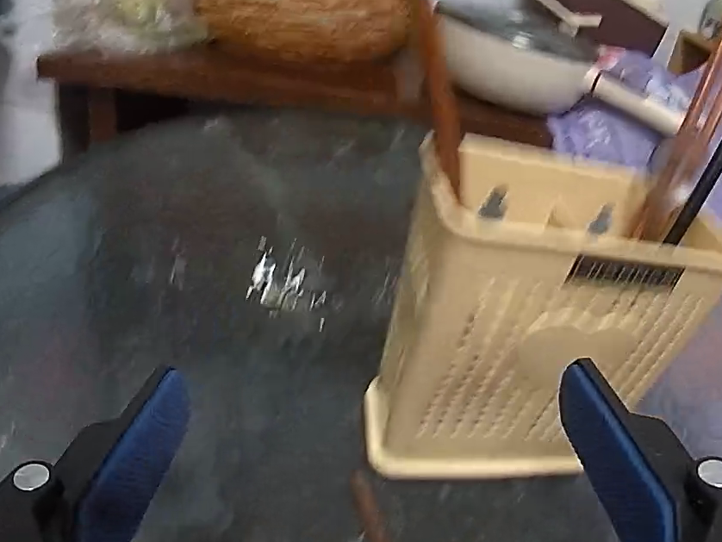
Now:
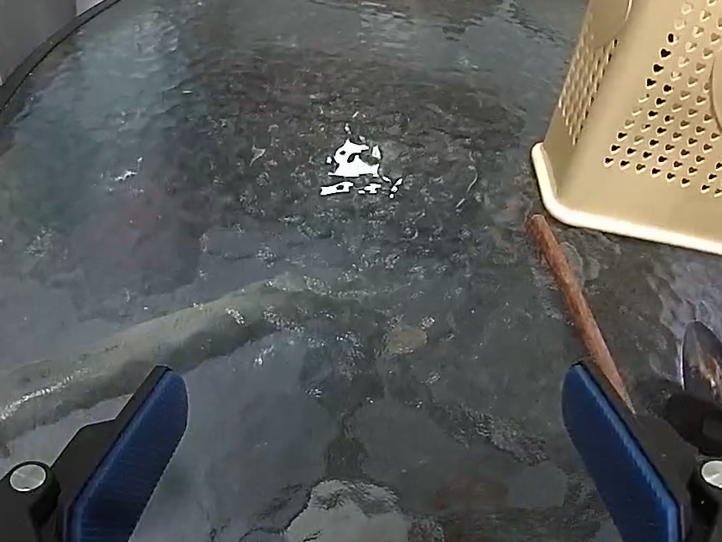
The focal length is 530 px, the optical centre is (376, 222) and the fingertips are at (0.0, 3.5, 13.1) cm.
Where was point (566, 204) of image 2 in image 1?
[392, 454]
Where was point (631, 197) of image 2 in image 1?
[456, 447]
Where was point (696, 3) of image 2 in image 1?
[490, 301]
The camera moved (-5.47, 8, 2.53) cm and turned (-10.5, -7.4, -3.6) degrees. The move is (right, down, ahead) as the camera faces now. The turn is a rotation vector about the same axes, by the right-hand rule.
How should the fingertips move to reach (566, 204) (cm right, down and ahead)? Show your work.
In image 1: (392, 454)
Lens distortion: too large to triangulate
Depth ~ 23.8 cm
Right of the camera ~ 8.9 cm
Down from the camera ~ -0.8 cm
From the fingertips = (right, down, depth) - fingertips = (8.9, -0.8, 23.8) - (0.0, 3.5, 13.1) = (8.9, -4.3, 10.7) cm
Between the fingers? no
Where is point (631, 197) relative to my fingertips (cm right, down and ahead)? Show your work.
In image 1: (456, 447)
Lens distortion: too large to triangulate
Depth ~ 22.9 cm
Right of the camera ~ 12.0 cm
Down from the camera ~ -1.2 cm
From the fingertips = (right, down, depth) - fingertips = (12.0, -1.2, 22.9) - (0.0, 3.5, 13.1) = (12.0, -4.7, 9.8) cm
Between the fingers? no
